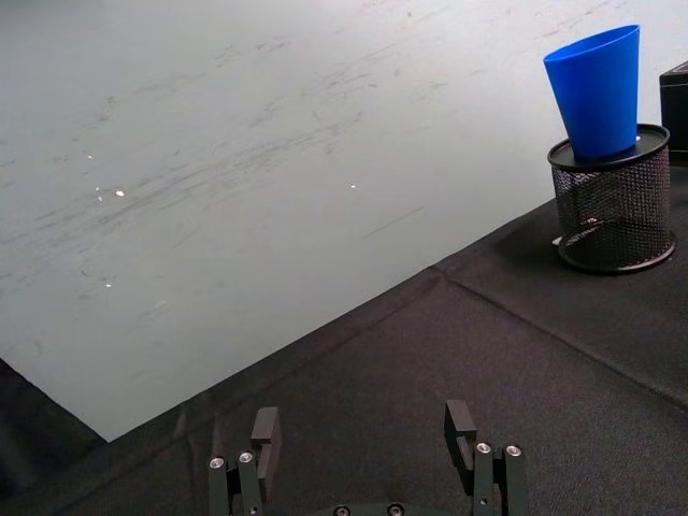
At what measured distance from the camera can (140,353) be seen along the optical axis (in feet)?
2.229

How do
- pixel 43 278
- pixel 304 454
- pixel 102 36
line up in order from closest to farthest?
pixel 304 454, pixel 102 36, pixel 43 278

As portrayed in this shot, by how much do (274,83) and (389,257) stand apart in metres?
0.348

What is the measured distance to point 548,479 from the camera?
0.228m

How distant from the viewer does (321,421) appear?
32.9 cm

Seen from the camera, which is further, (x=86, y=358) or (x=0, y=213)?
(x=86, y=358)

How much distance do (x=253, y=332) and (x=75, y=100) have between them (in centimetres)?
42.9

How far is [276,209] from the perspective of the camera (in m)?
0.675

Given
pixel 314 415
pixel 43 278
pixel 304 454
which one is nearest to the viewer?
pixel 304 454

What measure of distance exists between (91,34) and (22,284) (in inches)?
14.04

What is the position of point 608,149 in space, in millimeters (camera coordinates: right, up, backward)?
(204, 78, -325)

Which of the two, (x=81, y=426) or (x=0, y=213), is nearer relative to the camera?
(x=0, y=213)

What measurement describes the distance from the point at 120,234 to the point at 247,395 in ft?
1.192

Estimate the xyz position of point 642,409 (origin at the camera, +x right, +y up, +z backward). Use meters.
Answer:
(0.171, -0.091, -0.242)

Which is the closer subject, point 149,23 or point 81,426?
point 149,23

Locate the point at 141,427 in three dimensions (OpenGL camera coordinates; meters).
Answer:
(-0.198, -0.171, -0.407)

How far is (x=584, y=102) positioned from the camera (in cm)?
31.1

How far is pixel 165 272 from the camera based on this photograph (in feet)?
2.142

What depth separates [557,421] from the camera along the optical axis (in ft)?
0.838

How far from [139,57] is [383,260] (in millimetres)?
484

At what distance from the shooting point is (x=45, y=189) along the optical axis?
57.1cm

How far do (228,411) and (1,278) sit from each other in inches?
17.38

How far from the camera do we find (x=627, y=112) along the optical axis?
31.0 cm
